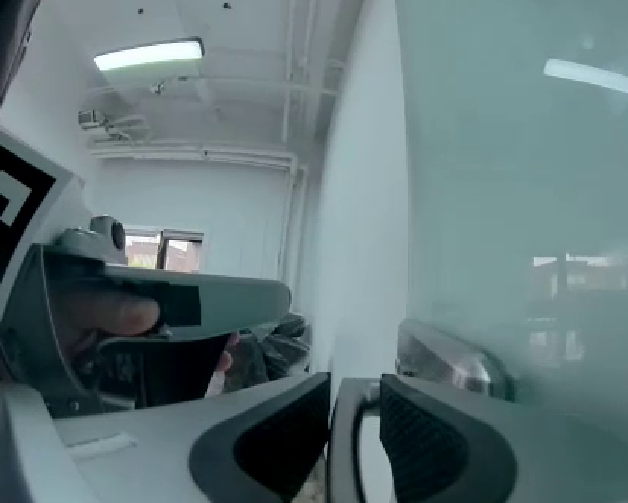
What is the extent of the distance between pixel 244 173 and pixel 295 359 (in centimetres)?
295.0

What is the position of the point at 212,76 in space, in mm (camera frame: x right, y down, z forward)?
(-1118, -1808, 2066)

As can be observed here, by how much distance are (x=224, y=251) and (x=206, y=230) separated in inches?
16.97

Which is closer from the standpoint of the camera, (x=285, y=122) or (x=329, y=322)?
(x=329, y=322)

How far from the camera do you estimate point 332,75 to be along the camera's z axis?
2.44m

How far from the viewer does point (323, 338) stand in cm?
151.4

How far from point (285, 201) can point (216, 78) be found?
1.81m

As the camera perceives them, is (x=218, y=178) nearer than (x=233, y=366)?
No

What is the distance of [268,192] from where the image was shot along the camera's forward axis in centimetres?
341.9

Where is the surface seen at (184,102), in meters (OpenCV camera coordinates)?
(-2.140, -2.374, 3.239)

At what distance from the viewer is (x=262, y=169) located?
3458 mm

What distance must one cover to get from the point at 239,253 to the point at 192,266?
795 millimetres

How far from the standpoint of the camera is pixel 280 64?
2.43 metres

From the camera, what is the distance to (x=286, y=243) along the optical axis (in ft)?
10.80

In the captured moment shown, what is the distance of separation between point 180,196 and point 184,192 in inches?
3.82

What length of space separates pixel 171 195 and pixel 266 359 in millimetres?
3196

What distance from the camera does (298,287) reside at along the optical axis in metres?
3.21

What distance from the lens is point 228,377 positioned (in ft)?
4.07

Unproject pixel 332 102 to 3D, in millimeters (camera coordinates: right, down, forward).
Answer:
(188, -2036, 2865)

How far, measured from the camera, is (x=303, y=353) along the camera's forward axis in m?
1.29

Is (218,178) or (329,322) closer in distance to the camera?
(329,322)
